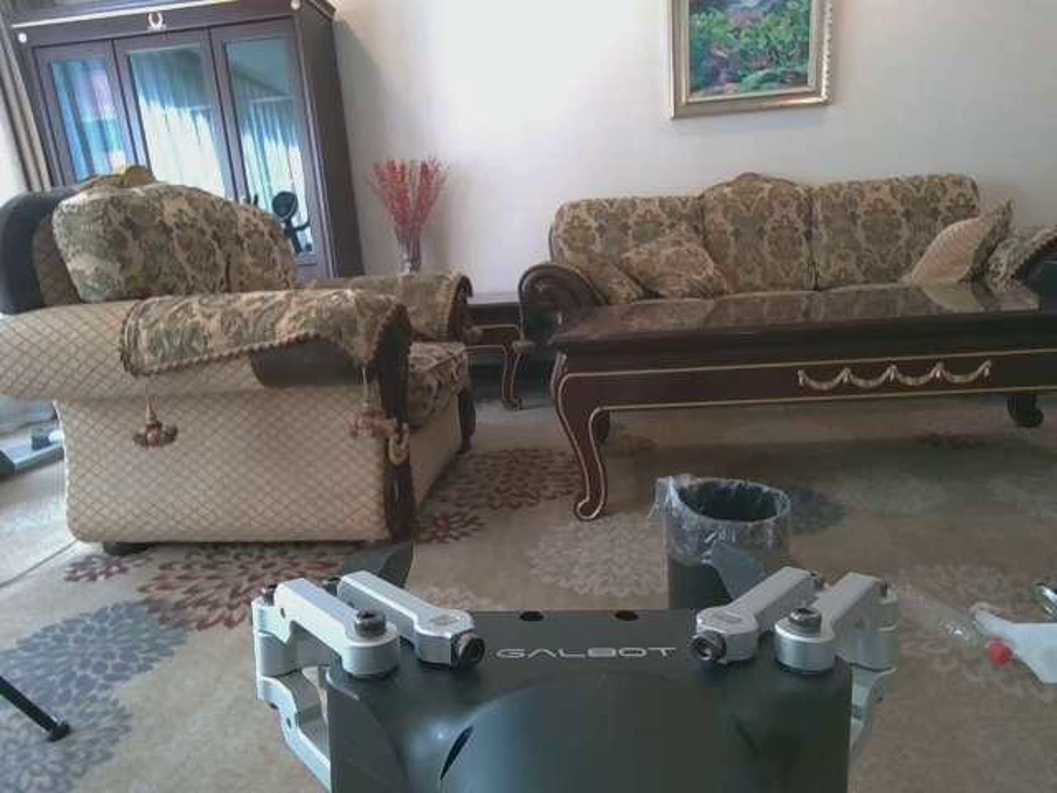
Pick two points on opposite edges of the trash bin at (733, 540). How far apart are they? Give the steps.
Actual size ≈ 20.5 cm
Opposite edges: (667, 542), (789, 539)
Apparent size = √((789 − 667)² + (542 − 539)²) = 122 px
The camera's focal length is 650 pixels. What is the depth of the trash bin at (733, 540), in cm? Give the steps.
Distance from the camera = focal length × actual size ÷ apparent size = 650 × 20.5 ÷ 122 = 109.2 cm
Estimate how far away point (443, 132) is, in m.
3.550
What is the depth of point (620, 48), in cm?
336.1
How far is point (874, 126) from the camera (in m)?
3.326
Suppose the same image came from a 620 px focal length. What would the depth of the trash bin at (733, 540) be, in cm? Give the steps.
Distance from the camera = focal length × actual size ÷ apparent size = 620 × 20.5 ÷ 122 = 104.2 cm
